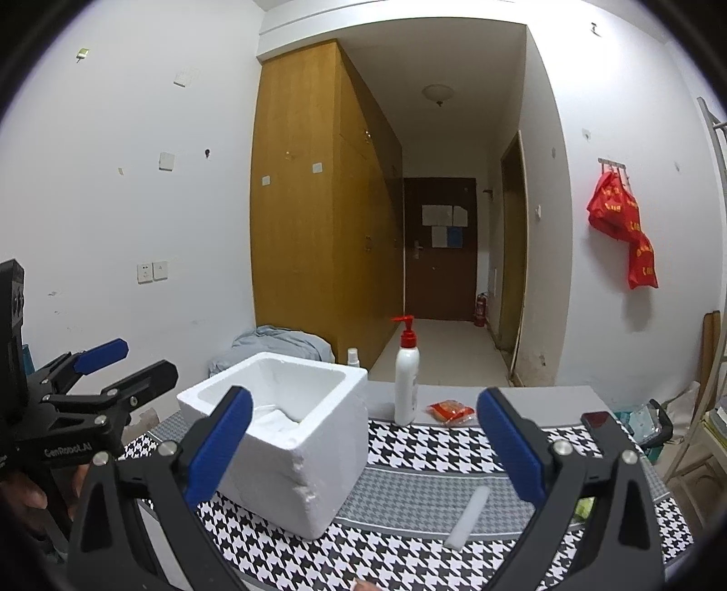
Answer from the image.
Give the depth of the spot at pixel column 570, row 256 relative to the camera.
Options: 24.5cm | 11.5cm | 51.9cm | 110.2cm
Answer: 110.2cm
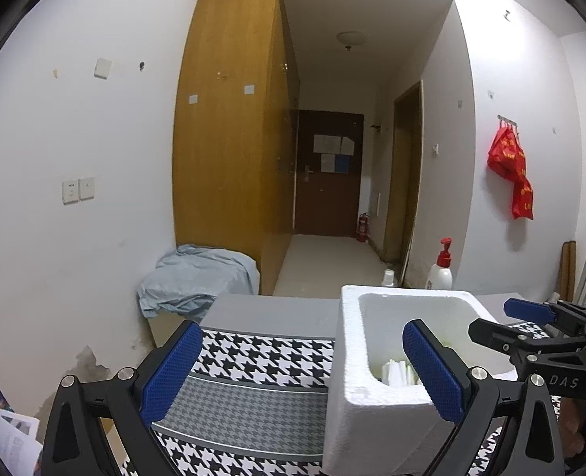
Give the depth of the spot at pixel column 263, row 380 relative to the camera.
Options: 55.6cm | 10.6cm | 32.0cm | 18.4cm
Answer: 32.0cm
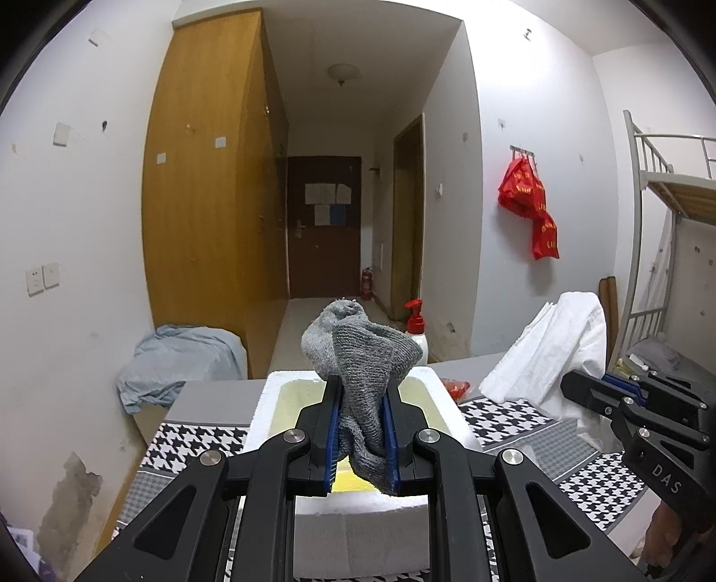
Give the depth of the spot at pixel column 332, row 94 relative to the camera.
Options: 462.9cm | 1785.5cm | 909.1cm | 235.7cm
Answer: 235.7cm
